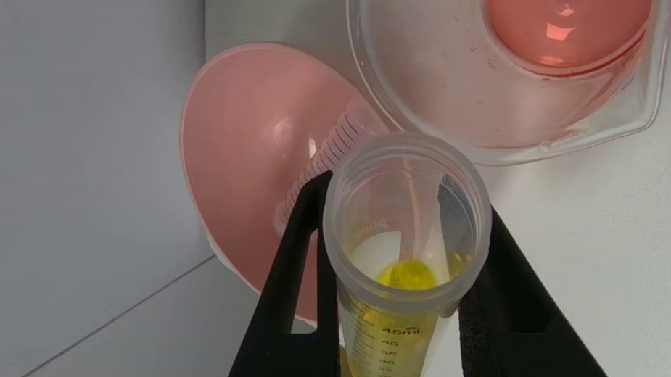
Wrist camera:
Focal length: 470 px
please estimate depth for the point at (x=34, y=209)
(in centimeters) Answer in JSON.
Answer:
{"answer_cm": 28.0}
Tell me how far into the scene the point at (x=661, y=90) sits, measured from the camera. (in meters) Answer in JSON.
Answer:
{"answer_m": 0.188}
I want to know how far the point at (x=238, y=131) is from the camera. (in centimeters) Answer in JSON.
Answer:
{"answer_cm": 27.8}
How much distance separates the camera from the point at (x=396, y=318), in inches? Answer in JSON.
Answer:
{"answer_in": 3.6}
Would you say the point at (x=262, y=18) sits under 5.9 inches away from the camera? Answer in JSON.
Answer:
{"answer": false}
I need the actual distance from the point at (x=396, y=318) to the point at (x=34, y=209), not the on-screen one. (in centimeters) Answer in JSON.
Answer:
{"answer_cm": 26.7}
